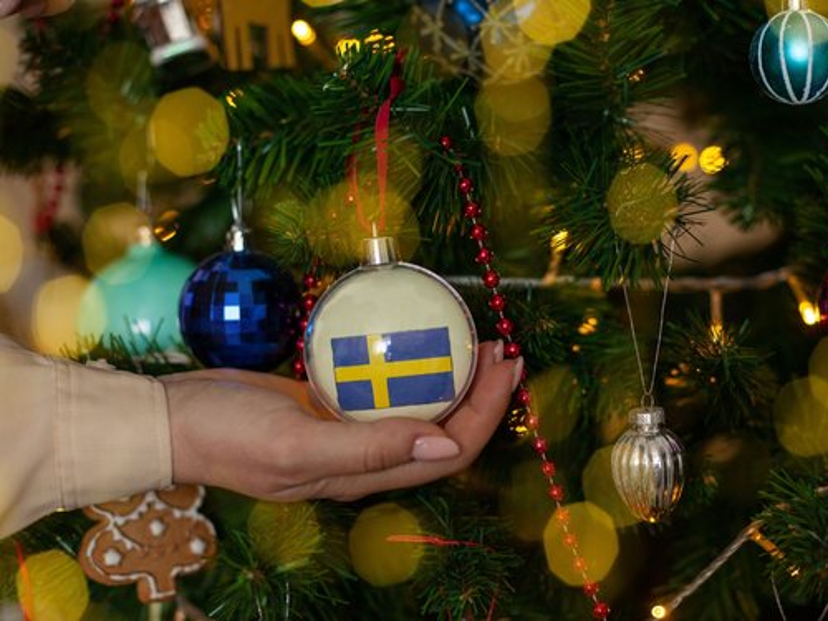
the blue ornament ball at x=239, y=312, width 6.3 cm
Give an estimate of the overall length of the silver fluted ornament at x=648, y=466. 5.4 cm
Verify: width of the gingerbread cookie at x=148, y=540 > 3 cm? yes
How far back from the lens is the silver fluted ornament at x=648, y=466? 75.1 cm
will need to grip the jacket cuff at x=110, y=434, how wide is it 6.1 cm
